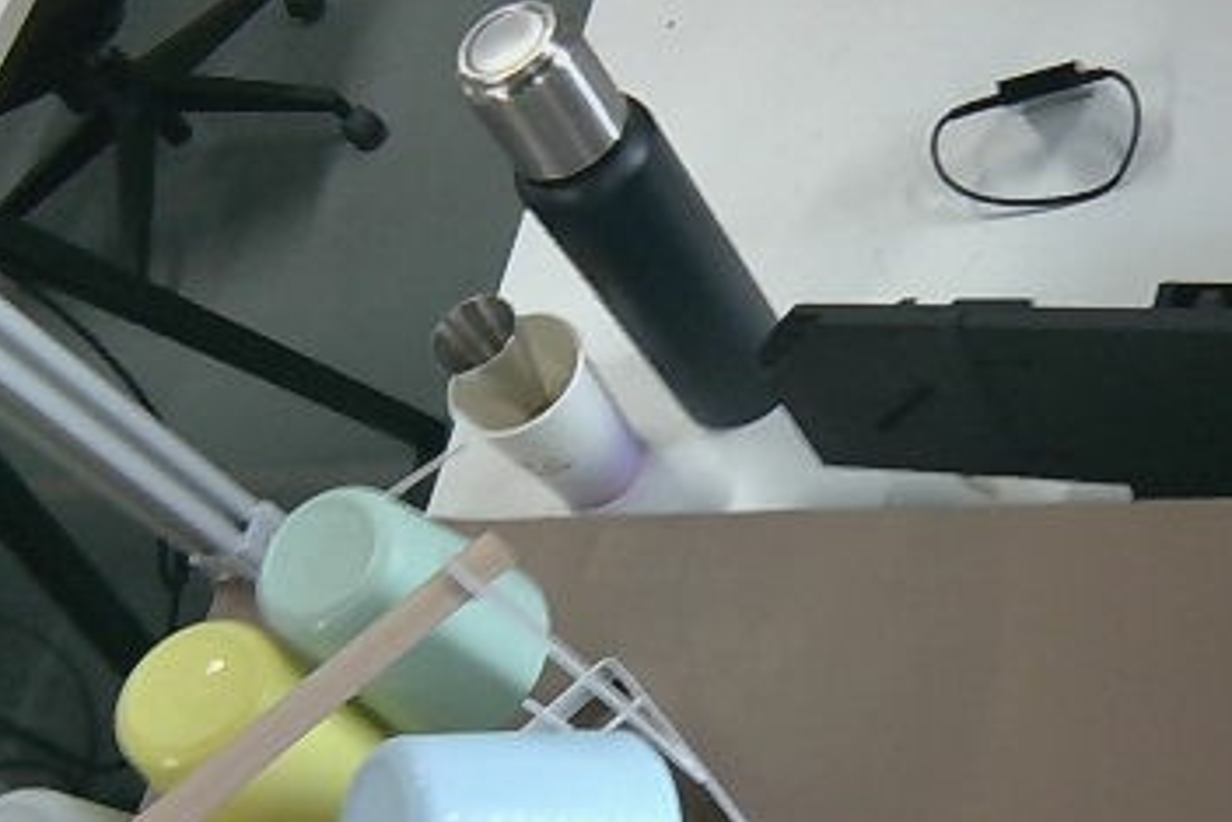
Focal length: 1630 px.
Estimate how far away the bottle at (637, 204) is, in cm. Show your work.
True size ~ 7.0 cm
Edges: (568, 258), (684, 168)
Apparent size = sqrt((684 - 568)**2 + (258 - 168)**2) = 147 px
Depth = focal length * true size / apparent size = 1630 * 7.0 / 147 = 77.6 cm
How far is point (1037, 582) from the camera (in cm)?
62.5
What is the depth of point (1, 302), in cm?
68.9
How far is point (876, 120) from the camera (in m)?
0.929
